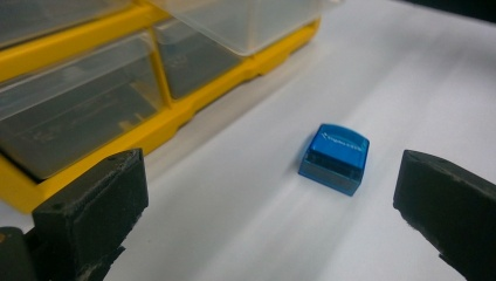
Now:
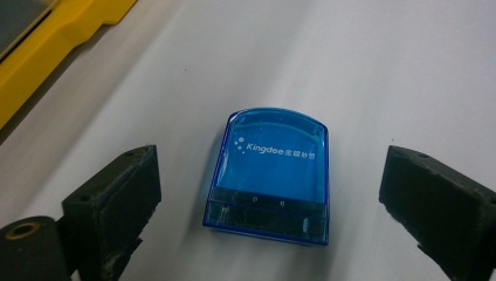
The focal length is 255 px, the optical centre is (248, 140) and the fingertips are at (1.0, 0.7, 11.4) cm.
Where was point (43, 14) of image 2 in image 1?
[238, 63]
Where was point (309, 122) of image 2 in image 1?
[361, 136]
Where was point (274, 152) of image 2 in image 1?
[340, 143]
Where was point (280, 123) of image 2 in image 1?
[345, 137]
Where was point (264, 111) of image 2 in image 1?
[339, 128]
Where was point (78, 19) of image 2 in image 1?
[254, 68]
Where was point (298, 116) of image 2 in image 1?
[356, 134]
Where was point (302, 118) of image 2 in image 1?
[358, 135]
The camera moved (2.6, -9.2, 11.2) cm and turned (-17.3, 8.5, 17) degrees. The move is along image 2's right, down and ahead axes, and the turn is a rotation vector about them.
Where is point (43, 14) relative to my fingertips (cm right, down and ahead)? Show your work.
Match in image 1: (238, 63)
Lens distortion: small
Without the rotation = (238, 63) rotated by (17.3, -8.5, -17) degrees = (156, -21)
Parallax in x = 156 − 43 = 113 px
Pixels from centre = 156 − 248 = -92 px
Depth = (focal length × move right − pixels from centre × move ahead) ÷ parallax = (255 × 2.6 − (-92) × 11.2) ÷ 113 = (663 − (-1030.4)) ÷ 113 = 1693.4 ÷ 113 = 15.0 cm
Right of the camera ≈ -12.2 cm
Down from the camera ≈ -7.5 cm
From the fingertips = (right, down, depth) − fingertips = (-12.2, -7.5, 15.0) − (1.0, 0.7, 11.4) = (-13.2, -8.2, 3.6) cm
Is that point where the fingertips would close? no
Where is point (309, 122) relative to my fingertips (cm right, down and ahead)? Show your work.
Match in image 1: (361, 136)
Lens distortion: small
Without the rotation = (361, 136) rotated by (17.3, -8.5, -17) degrees = (307, 31)
Parallax in y = 31 − 122 = -91 px
Pixels from centre = 31 − 140 = -109 px
Depth = (focal length × move down − pixels from centre × move ahead) ÷ parallax = (255 × (-9.2) − (-109) × 11.2) ÷ (-91) = (-2346 − (-1220.8)) ÷ (-91) = -1125.2 ÷ (-91) = 12.4 cm
Right of the camera = (x − centre x) × depth ÷ focal length = (309 − 248) × 12.4 ÷ 255 = 3.0 cm
Down from the camera = (y − centre y) × depth ÷ focal length = (122 − 140) × 12.4 ÷ 255 = -0.9 cm
From the fingertips = (right, down, depth) − fingertips = (3.0, -0.9, 12.4) − (1.0, 0.7, 11.4) = (2.0, -1.6, 1.0) cm
Is that point where the fingertips would close? maybe
